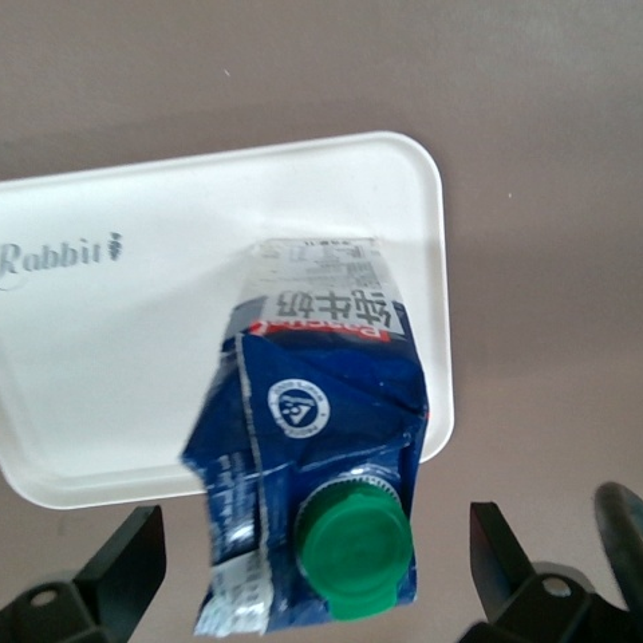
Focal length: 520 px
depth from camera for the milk 5.3 in.
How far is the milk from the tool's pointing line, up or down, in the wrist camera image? 1.0 in up.
